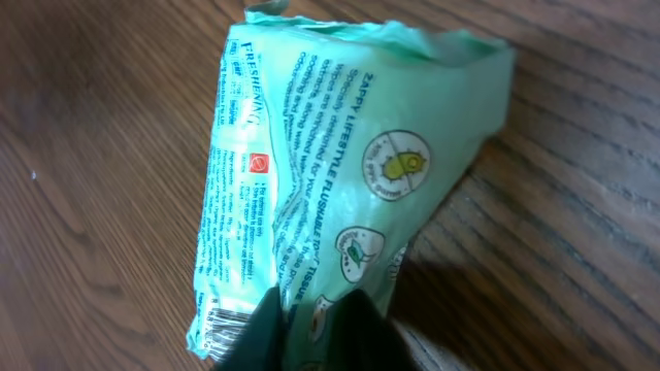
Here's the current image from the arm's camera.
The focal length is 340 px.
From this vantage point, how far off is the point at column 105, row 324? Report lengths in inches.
6.9 in.
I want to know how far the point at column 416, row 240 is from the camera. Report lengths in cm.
9.8 cm.
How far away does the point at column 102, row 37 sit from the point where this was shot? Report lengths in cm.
16.6 cm.
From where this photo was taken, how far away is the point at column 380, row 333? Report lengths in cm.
6.7 cm.
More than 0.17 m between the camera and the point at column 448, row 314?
Nope.
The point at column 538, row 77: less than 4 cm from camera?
Nope.
